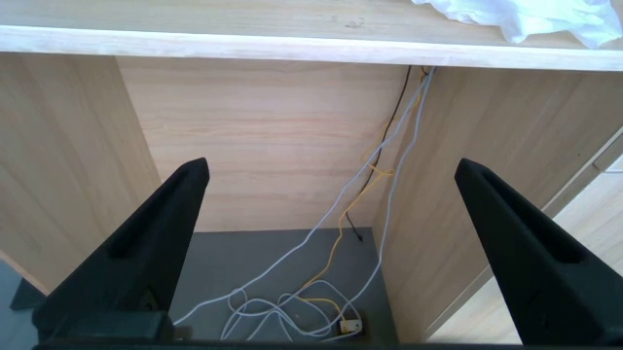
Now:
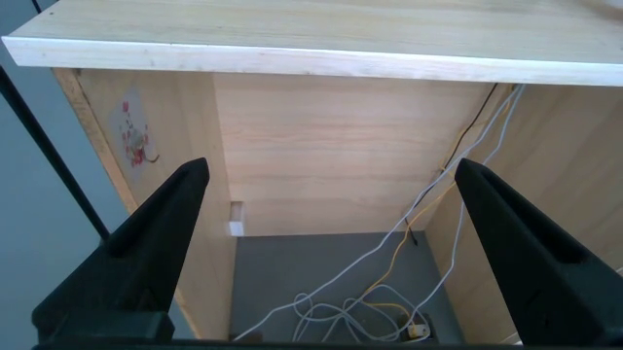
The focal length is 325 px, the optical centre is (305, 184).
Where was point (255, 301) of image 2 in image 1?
[190, 293]
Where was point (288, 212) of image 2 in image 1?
[228, 206]
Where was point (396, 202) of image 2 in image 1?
[336, 198]
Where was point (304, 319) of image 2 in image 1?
[236, 314]
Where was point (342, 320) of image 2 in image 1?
[274, 315]
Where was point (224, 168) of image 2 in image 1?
[150, 161]
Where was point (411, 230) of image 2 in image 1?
[353, 227]
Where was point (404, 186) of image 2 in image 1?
[340, 181]
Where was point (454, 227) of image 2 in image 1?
[390, 222]
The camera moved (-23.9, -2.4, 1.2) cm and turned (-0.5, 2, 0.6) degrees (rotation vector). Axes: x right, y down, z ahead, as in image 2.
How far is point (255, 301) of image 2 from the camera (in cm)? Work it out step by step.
In image 1: (190, 293)
Lens distortion: small
With the camera's turn undone = (190, 293) rotated by (0.5, -2, -0.6) degrees = (179, 293)
Shift in x = 179 - 255 = -76 px
Pixels from centre = 179 - 305 = -126 px
Depth = (focal length · move right - pixels from centre · move ahead) / shift = (325 · (-23.9) - (-126) · 1.2) / (-76) = (-7767.5 - (-151.2)) / (-76) = -7616.3 / (-76) = 100.2 cm
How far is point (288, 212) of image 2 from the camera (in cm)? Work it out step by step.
In image 1: (228, 206)
Lens distortion: small
With the camera's turn undone = (228, 206) rotated by (0.5, -2, -0.6) degrees = (216, 204)
Shift in x = 216 - 288 = -72 px
Pixels from centre = 216 - 305 = -89 px
Depth = (focal length · move right - pixels from centre · move ahead) / shift = (325 · (-23.9) - (-89) · 1.2) / (-72) = (-7767.5 - (-106.8)) / (-72) = -7660.7 / (-72) = 106.4 cm
